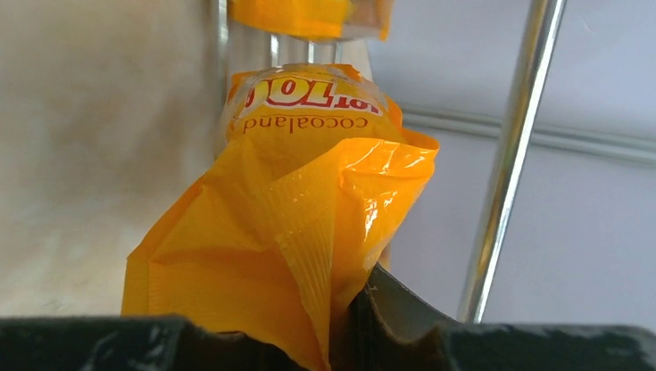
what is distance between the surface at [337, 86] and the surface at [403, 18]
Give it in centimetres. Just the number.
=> 45.0
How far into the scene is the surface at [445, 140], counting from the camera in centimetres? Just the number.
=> 62.6
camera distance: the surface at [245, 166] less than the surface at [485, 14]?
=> yes
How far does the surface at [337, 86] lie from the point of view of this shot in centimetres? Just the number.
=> 10.8
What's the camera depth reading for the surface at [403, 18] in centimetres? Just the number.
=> 50.3
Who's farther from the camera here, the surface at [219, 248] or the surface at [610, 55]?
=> surface at [610, 55]
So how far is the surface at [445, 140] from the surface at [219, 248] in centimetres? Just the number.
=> 59.2
